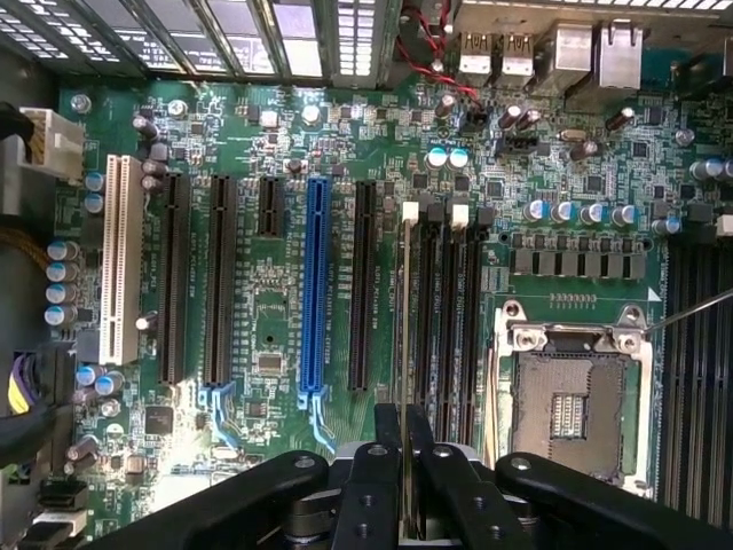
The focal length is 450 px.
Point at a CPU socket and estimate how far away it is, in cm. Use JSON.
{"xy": [569, 406], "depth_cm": 20.1}
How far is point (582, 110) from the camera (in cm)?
20.1
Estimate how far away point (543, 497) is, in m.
0.092
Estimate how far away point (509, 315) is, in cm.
20.2
